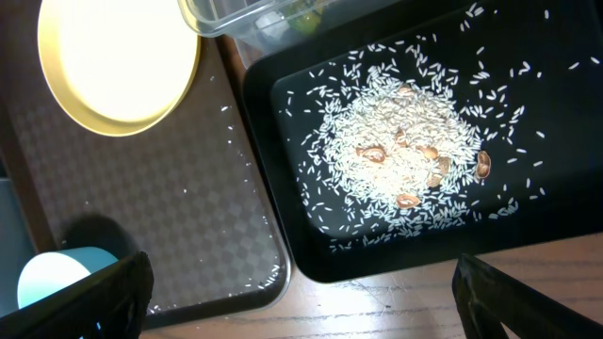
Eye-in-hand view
Which way to the black tray at 558,41 from the tool tip, left or right?
Right

What vertical offset, in the gripper frame, lies between the black tray at 558,41 and the gripper's approach axis?
Up 6.3 centimetres

Robot self-check: advance 40 centimetres in gripper direction; still short of the black tray at 558,41? True or false?
False

